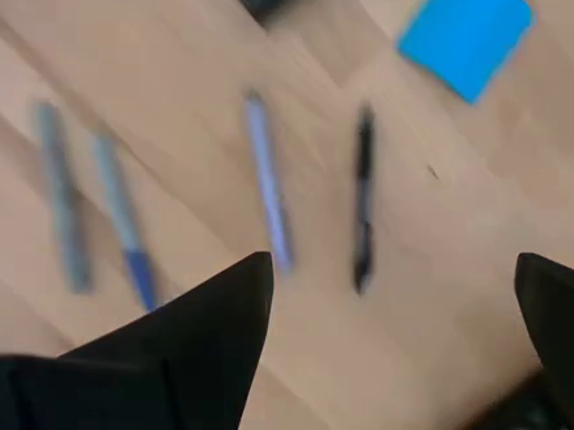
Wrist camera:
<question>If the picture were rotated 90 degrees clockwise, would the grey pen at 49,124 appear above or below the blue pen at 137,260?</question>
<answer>Above</answer>
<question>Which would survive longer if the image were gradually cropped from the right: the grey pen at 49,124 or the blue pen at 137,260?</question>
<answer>The grey pen</answer>
